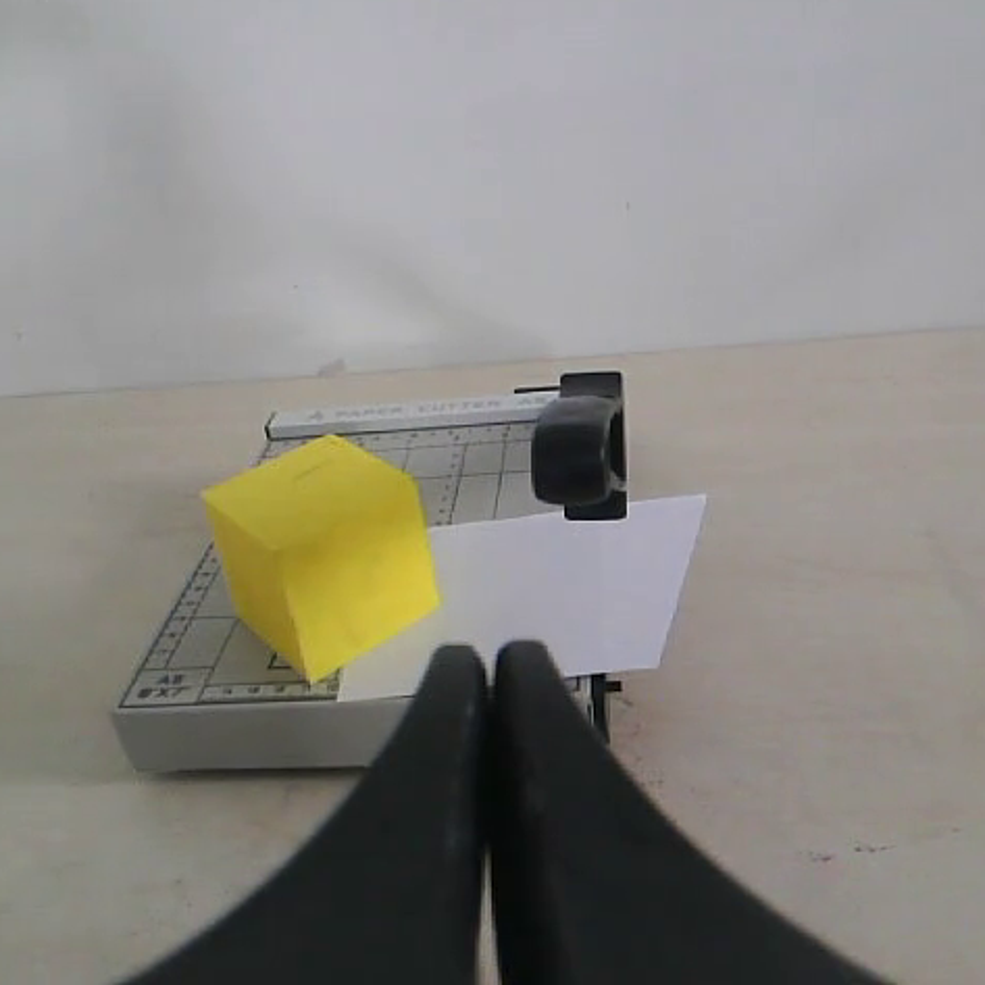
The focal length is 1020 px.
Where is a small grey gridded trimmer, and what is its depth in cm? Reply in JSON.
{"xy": [213, 702], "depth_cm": 38.2}
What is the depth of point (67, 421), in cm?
71.8
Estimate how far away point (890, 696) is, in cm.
39.2
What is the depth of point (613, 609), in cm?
39.7
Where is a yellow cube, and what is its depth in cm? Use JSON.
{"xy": [319, 527], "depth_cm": 36.4}
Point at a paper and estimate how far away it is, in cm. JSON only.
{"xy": [592, 590], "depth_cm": 40.8}
